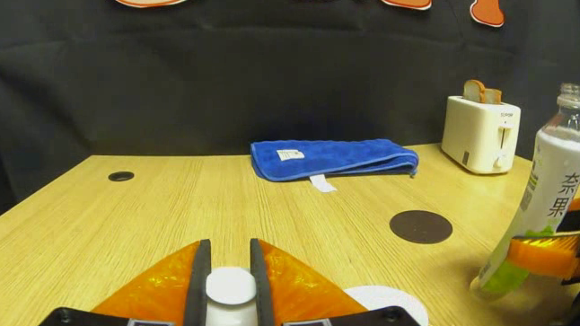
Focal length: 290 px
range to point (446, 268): 29.2 centimetres
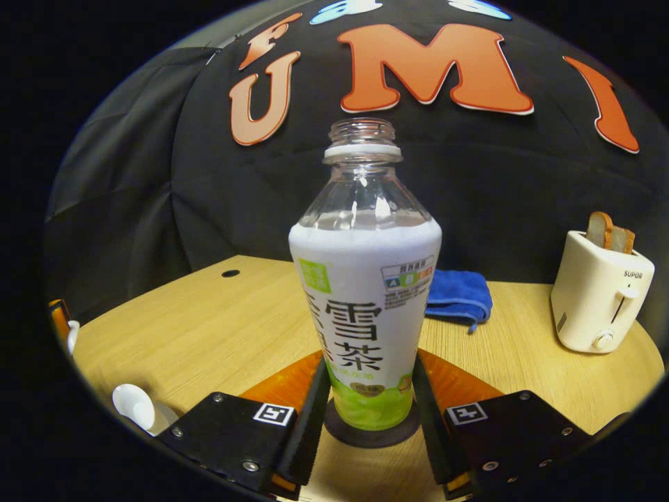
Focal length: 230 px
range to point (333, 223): 7.0 centimetres
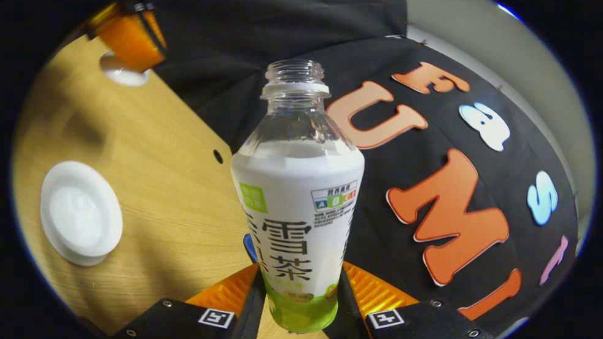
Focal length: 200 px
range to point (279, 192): 6.8 centimetres
